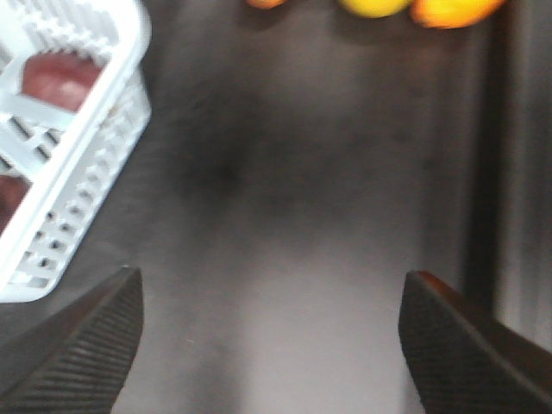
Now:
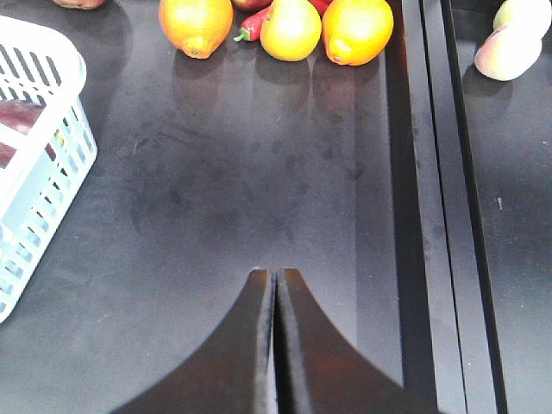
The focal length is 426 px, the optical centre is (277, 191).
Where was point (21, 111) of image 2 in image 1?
[70, 68]
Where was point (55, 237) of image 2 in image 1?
[103, 207]
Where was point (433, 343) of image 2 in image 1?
hidden
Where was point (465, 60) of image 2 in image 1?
out of view
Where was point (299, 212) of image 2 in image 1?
[362, 203]
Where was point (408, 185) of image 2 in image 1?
[495, 189]
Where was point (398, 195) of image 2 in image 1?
[480, 195]
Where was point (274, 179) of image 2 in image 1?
[337, 162]
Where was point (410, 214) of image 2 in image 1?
[492, 224]
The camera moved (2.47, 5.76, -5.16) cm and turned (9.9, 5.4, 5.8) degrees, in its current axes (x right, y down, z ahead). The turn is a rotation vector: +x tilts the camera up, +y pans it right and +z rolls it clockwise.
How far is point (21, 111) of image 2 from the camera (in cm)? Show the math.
In image 1: (70, 68)
Lens distortion: small
With the camera's turn undone = (70, 68) rotated by (-9.9, -5.4, -5.8) degrees = (17, 164)
Parallax in y = 164 - 111 = 53 px
Pixels from centre = 164 - 191 = -27 px
Depth = (focal length * move down - pixels from centre * move ahead) / parallax = (426 * 5.76 - (-27) * (-5.16)) / 53 = (2453.76 - 139.32) / 53 = 2314.44 / 53 = 43.7 cm
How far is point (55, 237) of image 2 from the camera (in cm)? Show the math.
In image 1: (103, 207)
Lens distortion: small
With the camera's turn undone = (103, 207) rotated by (-9.9, -5.4, -5.8) degrees = (55, 305)
Parallax in y = 305 - 237 = 68 px
Pixels from centre = 305 - 191 = 114 px
Depth = (focal length * move down - pixels from centre * move ahead) / parallax = (426 * 5.76 - 114 * (-5.16)) / 68 = (2453.76 - (-588.24)) / 68 = 3042 / 68 = 44.7 cm
